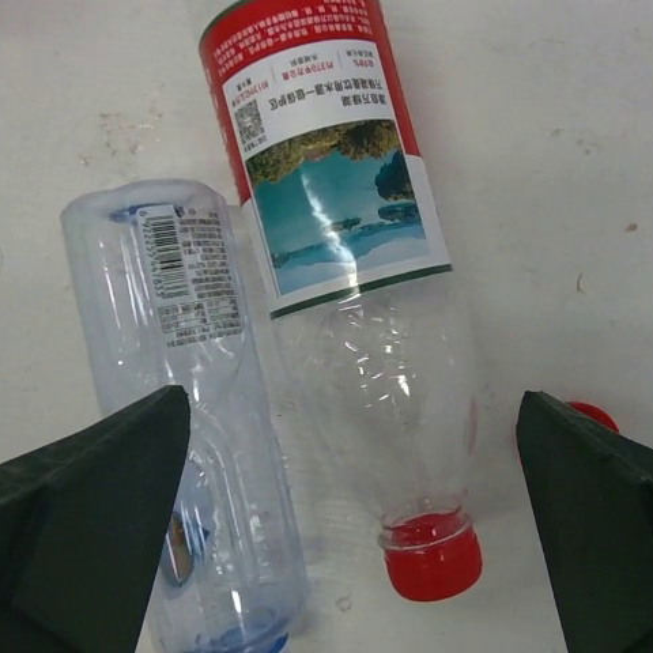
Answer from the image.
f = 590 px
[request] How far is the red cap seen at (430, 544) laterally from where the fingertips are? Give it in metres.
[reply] 0.024 right
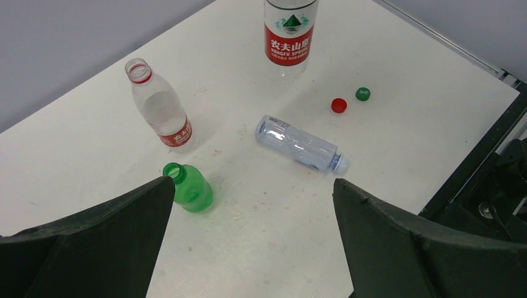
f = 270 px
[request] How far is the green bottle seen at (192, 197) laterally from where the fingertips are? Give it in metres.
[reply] 0.102 left
